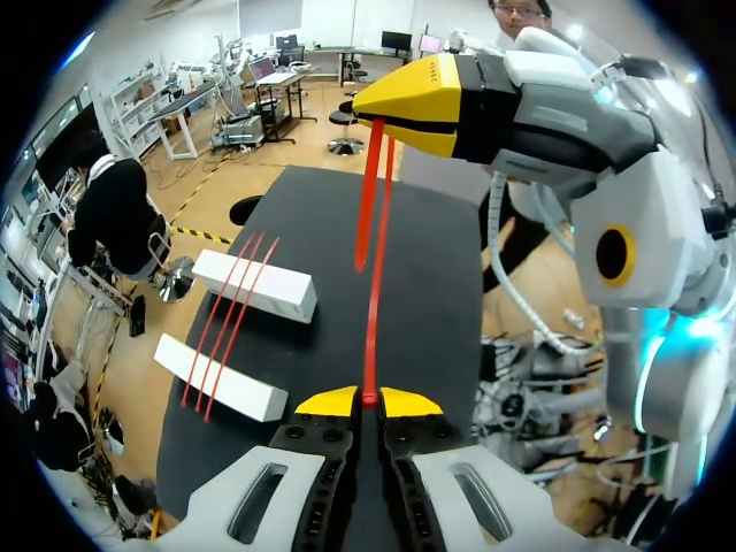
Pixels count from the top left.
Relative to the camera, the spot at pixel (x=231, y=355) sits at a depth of 46.0 cm.
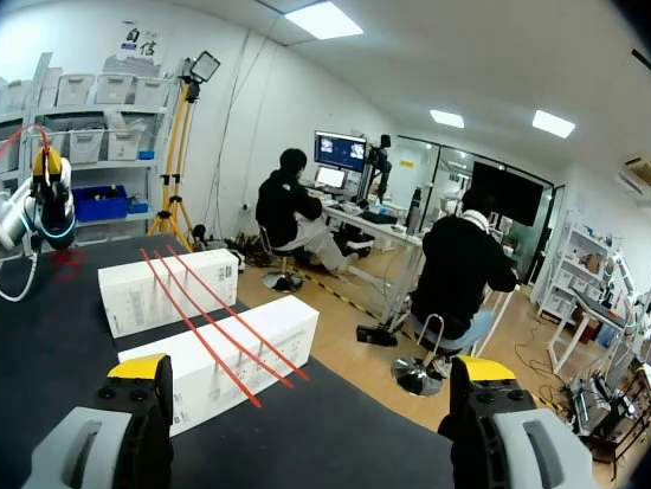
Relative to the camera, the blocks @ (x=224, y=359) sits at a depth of 23.5 cm.
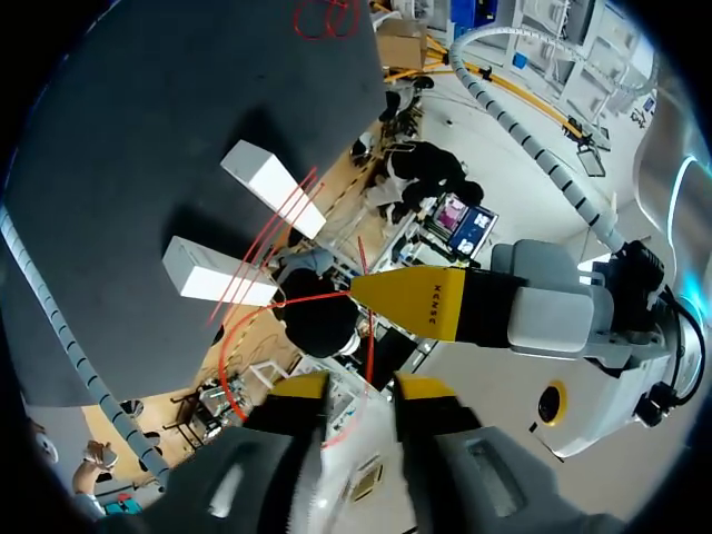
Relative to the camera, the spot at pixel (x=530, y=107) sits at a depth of 131.5 cm.
